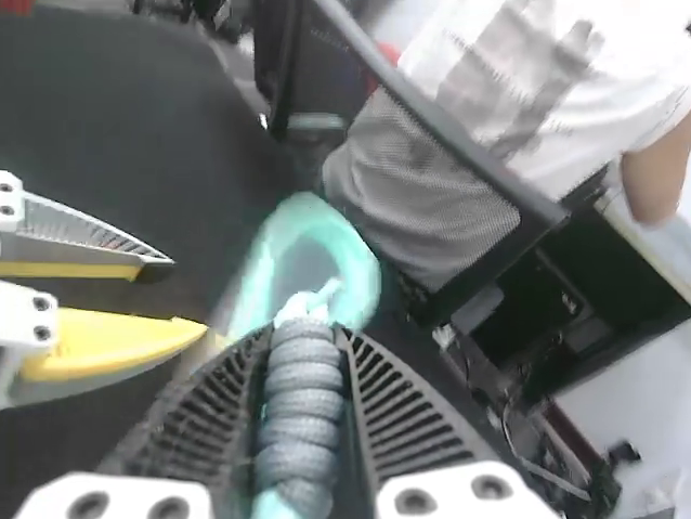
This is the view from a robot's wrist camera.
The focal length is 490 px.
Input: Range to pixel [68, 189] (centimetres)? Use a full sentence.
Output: Pixel [68, 189] is at a depth of 42.2 centimetres.
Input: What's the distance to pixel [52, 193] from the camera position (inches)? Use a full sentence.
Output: Looking through the camera, pixel [52, 193] is about 16.2 inches away.
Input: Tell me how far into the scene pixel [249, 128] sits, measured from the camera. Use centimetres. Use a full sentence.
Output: Pixel [249, 128] has a depth from the camera of 61.3 centimetres.
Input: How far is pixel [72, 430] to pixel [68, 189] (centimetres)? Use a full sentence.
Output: The distance separating pixel [72, 430] and pixel [68, 189] is roughly 20.8 centimetres.
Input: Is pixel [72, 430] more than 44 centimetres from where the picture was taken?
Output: no
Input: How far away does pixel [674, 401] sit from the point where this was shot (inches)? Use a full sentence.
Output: Pixel [674, 401] is at a depth of 56.6 inches.
